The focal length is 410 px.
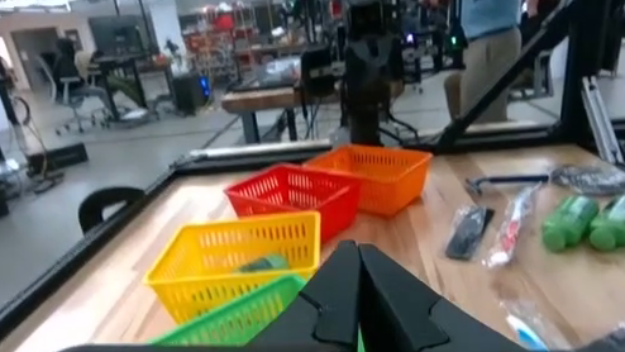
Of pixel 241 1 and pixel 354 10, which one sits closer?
pixel 354 10

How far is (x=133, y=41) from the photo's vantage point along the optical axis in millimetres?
4599

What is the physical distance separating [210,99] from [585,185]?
4476 millimetres

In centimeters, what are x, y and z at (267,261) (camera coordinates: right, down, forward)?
(-5.0, 9.6, 45.7)

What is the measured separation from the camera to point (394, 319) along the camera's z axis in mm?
67

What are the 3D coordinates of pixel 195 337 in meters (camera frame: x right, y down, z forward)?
(-0.089, 0.123, 0.307)

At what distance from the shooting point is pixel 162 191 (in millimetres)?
827

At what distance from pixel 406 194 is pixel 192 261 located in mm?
314

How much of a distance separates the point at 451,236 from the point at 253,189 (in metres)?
0.30

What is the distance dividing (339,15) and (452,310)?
0.60 metres

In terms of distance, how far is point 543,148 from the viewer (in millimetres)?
791

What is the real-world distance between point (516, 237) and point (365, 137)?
1.104ft

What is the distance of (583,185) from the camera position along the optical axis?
58.7 centimetres

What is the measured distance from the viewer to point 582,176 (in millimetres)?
610

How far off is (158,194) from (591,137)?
0.83m

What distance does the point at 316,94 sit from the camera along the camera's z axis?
0.59 meters

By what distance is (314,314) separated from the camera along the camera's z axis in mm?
66

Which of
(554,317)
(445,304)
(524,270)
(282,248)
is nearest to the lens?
(445,304)

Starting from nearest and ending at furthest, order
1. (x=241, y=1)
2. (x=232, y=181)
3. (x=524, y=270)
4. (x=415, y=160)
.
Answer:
1. (x=524, y=270)
2. (x=415, y=160)
3. (x=232, y=181)
4. (x=241, y=1)

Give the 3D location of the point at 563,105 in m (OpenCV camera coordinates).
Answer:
(0.473, -0.132, 0.766)

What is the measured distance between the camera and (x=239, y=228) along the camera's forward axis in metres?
0.50

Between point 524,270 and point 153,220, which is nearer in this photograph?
point 524,270

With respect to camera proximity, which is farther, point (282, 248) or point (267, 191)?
point (267, 191)
